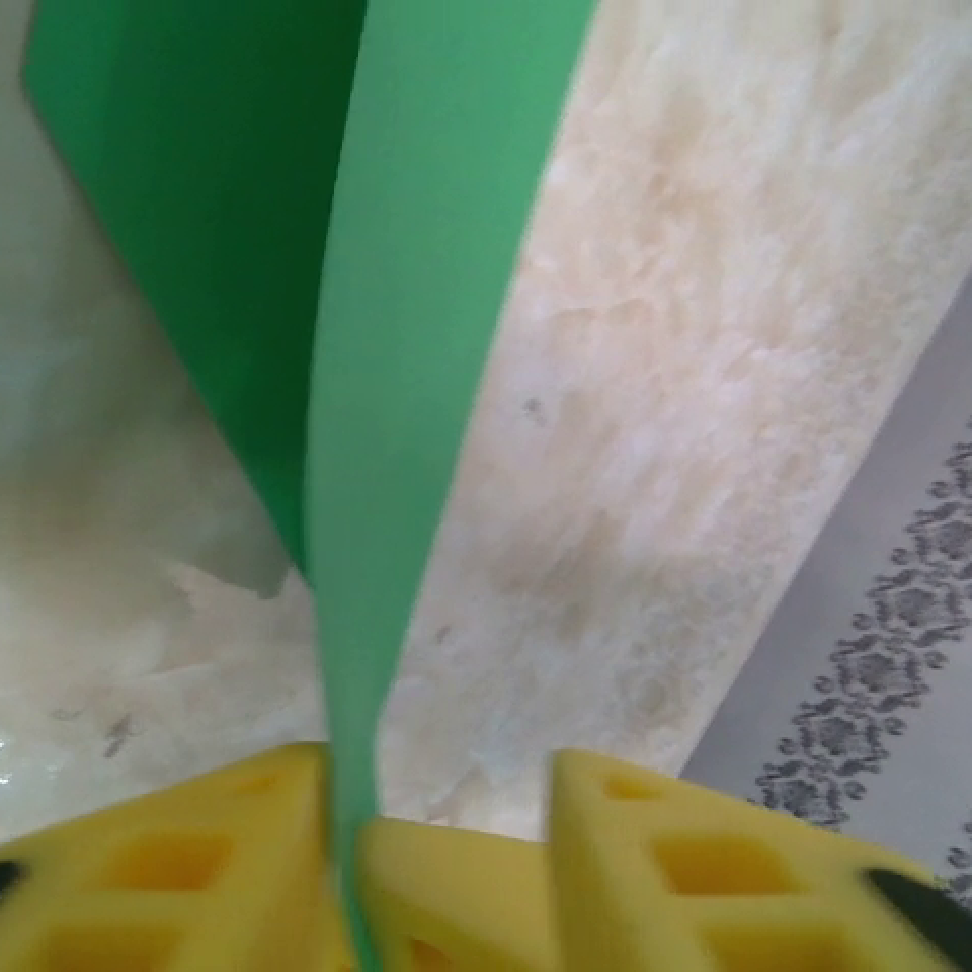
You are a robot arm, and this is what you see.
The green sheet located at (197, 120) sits 9.5 centimetres from the gripper's fingertips.
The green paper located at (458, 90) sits 11.9 centimetres from the gripper's fingertips.
